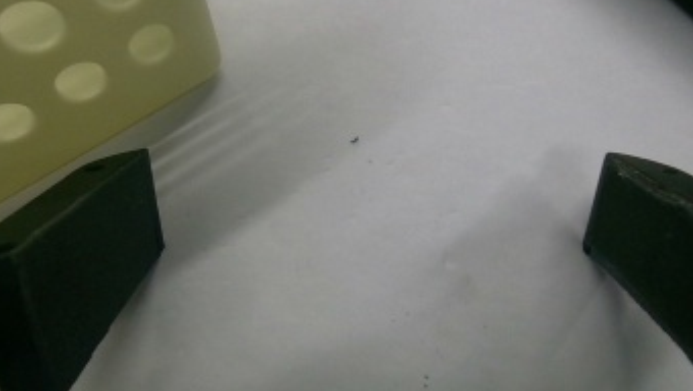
Point column 502, row 371 and point column 17, row 15: which one is nearer to the camera?
1: point column 17, row 15
2: point column 502, row 371
1
What's the camera depth reading for point column 304, row 84?
1: 53 mm
2: 112 mm
2
Checking: how far is point column 357, row 182 from my camera right now?
1: 102 mm
2: 314 mm
3: 58 mm
4: 179 mm
1
Which sits in front relative to the camera, point column 661, row 190 or point column 449, row 13?
1: point column 661, row 190
2: point column 449, row 13
1
Estimate the camera's range to point column 70, row 53.
1: 116 mm
2: 78 mm
2
